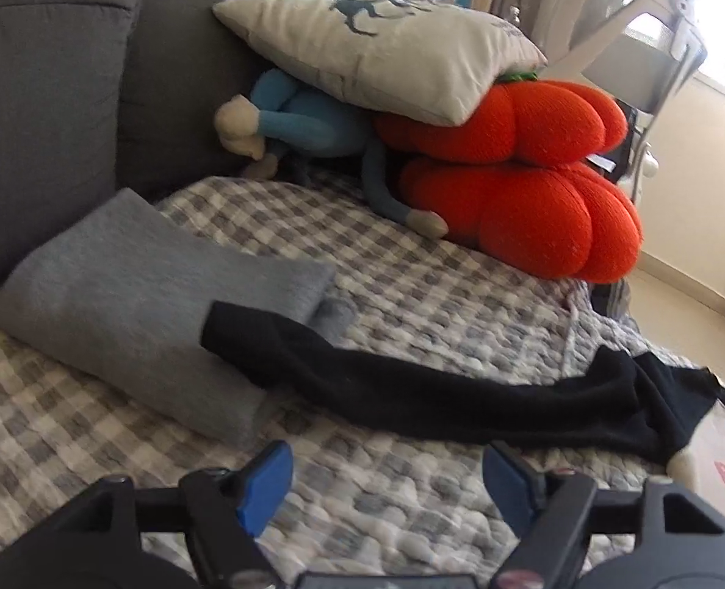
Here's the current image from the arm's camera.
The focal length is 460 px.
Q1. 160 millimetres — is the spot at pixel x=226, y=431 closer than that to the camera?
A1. no

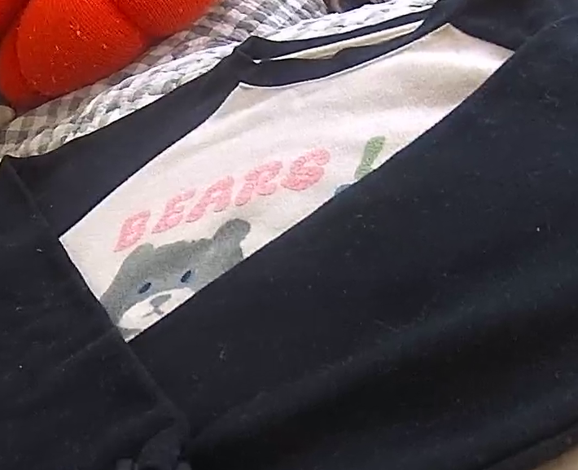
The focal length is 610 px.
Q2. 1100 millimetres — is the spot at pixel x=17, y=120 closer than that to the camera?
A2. yes

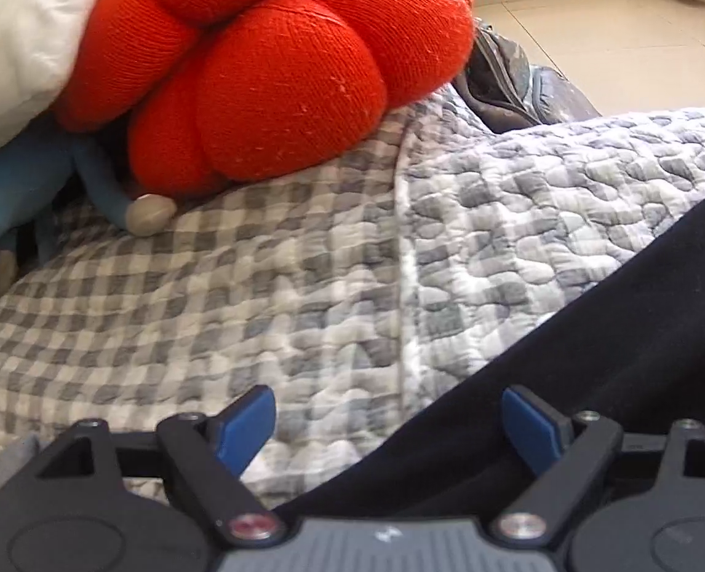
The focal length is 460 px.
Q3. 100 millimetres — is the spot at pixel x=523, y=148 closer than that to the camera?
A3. no

